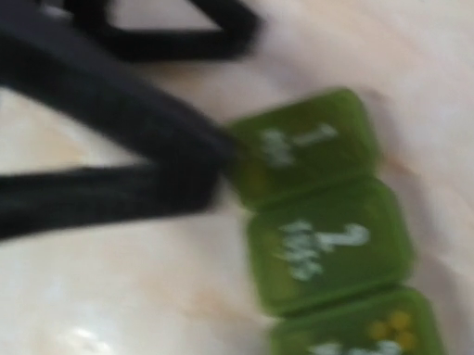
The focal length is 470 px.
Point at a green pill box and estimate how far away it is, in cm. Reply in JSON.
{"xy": [377, 344], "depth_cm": 10.7}
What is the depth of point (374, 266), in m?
0.11
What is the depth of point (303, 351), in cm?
11.0
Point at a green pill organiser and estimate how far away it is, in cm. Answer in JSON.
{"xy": [310, 145], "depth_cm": 12.8}
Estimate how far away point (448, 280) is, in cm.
13.2
